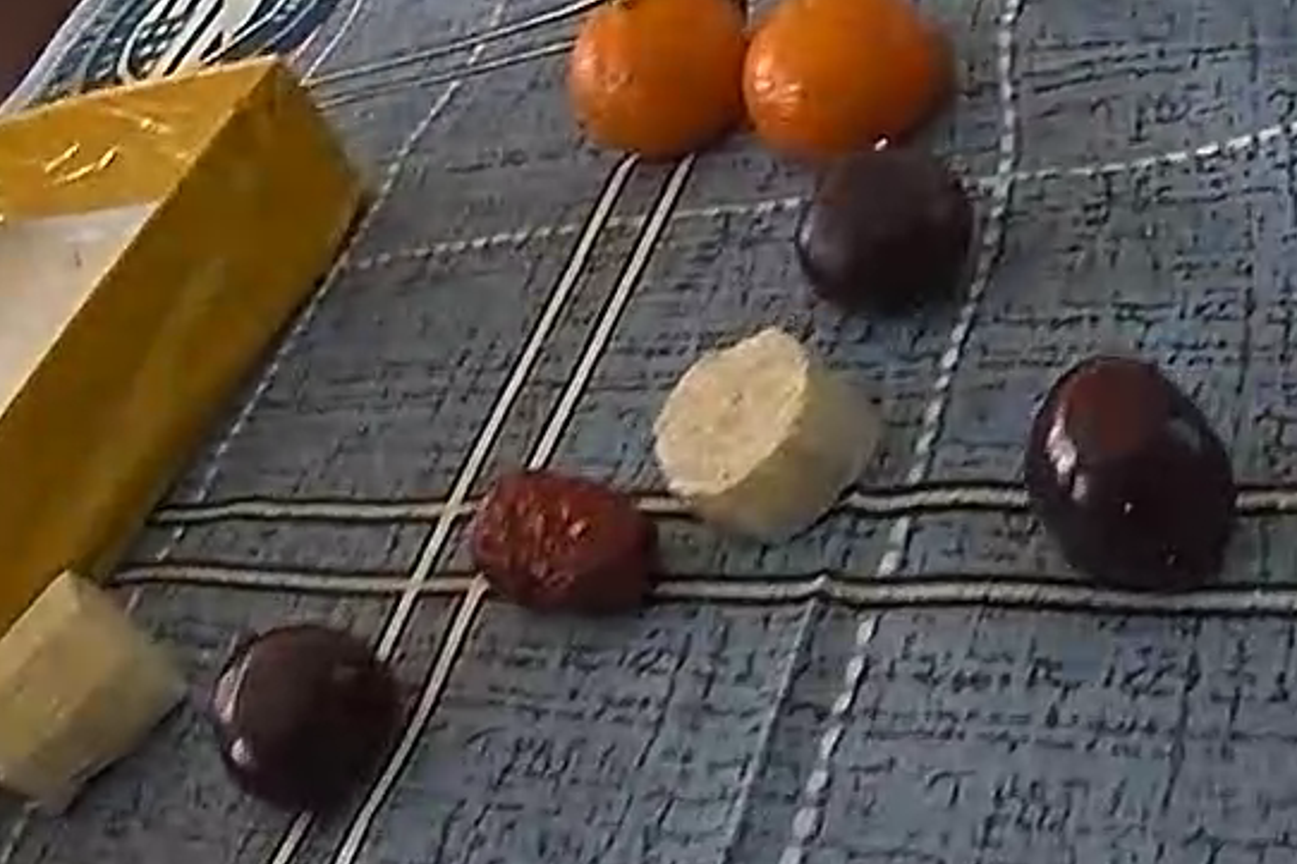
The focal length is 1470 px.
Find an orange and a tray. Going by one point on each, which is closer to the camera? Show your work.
Orange: at (838, 72), depth ~ 24.7 cm
Tray: at (226, 180), depth ~ 28.4 cm
Compare the depths: 24.7 < 28.4
Answer: orange
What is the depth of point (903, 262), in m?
0.225
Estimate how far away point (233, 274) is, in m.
0.286
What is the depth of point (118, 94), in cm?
33.6
